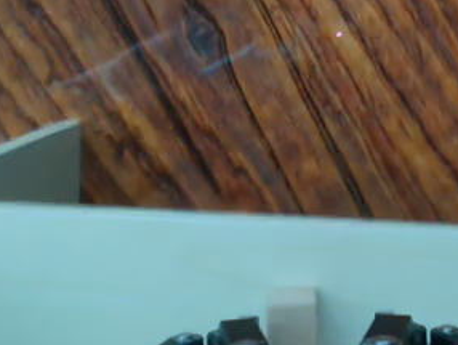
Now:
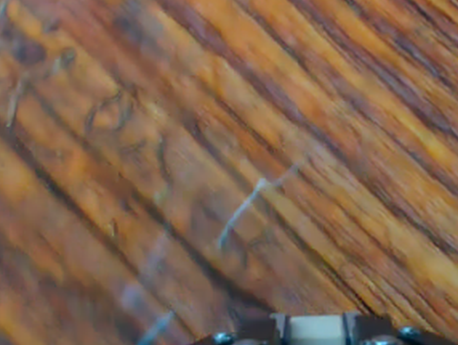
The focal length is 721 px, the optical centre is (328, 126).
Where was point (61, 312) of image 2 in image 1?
out of view
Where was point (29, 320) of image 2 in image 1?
out of view
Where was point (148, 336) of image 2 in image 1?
[120, 10]
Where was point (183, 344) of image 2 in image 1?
[144, 24]
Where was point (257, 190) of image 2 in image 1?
out of view
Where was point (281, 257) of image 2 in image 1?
out of view
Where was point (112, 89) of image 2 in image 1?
out of view
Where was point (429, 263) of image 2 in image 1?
[332, 25]
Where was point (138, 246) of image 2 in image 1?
out of view
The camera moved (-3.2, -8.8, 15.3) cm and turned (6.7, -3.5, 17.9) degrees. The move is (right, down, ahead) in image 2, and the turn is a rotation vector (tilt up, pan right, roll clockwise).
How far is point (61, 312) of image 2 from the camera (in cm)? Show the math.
In image 1: out of view, so can't triangulate
Depth ≈ 38.3 cm
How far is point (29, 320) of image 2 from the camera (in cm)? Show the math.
In image 1: out of view, so can't triangulate
Depth ≈ 38.3 cm
